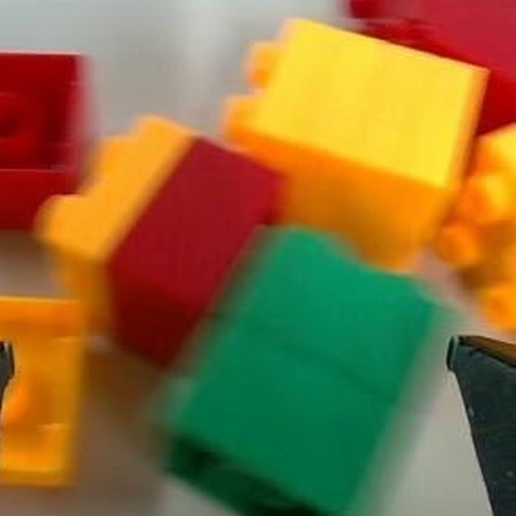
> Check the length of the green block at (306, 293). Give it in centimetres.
Roughly 3.0 cm
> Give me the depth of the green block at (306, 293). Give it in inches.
Roughly 4.3 in
